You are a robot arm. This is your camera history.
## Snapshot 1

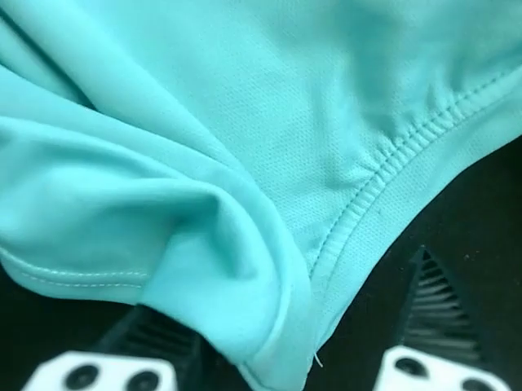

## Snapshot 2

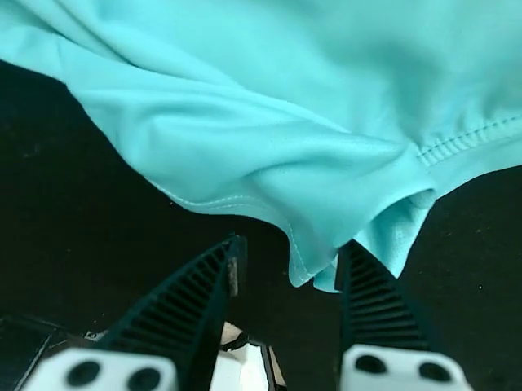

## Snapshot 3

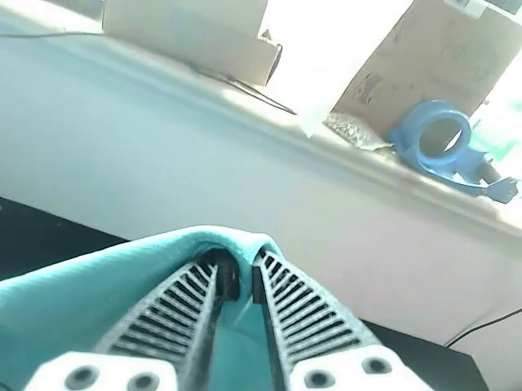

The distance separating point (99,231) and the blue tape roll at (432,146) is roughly 50 centimetres.
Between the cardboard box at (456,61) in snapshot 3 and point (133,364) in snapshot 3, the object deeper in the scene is the cardboard box at (456,61) in snapshot 3.
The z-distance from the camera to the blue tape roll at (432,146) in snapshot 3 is 55 centimetres.
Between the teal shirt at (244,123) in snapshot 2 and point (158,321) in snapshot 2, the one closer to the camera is point (158,321) in snapshot 2.
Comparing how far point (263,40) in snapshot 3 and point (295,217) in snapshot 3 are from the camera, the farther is point (295,217) in snapshot 3.
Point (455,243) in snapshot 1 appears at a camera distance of 16 centimetres.
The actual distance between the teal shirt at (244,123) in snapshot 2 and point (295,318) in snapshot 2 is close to 14 centimetres.
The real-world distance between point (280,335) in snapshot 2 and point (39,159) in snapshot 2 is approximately 17 centimetres.
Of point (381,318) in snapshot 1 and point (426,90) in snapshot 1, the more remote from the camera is point (381,318) in snapshot 1.
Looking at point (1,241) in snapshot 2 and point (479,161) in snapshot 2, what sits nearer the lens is point (479,161) in snapshot 2.
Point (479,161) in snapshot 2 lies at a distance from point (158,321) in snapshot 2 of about 13 centimetres.
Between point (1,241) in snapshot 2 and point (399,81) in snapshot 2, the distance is 23 centimetres.
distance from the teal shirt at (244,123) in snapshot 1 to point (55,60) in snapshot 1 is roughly 6 centimetres
